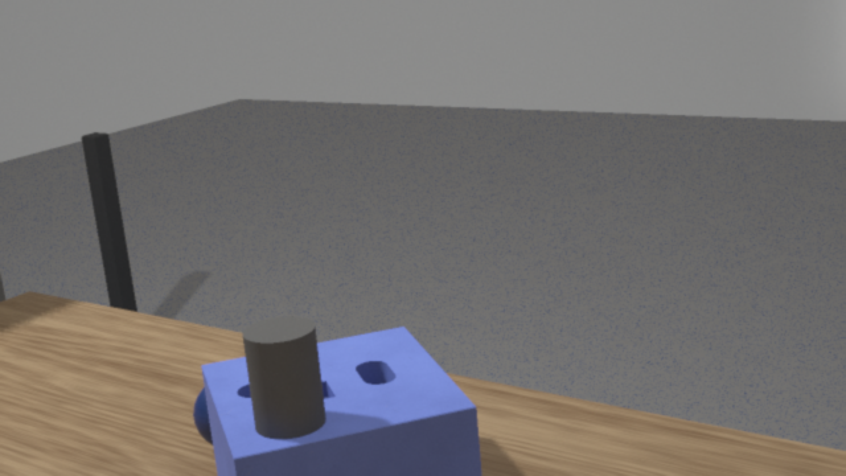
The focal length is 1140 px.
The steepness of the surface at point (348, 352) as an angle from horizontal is 0 deg.
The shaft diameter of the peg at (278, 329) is 32mm.
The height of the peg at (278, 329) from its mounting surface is 45mm.
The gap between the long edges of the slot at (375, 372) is 16mm.
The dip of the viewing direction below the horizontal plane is 16 deg.
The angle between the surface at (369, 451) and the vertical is 0 deg.
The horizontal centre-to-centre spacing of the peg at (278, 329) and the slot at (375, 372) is 62mm.
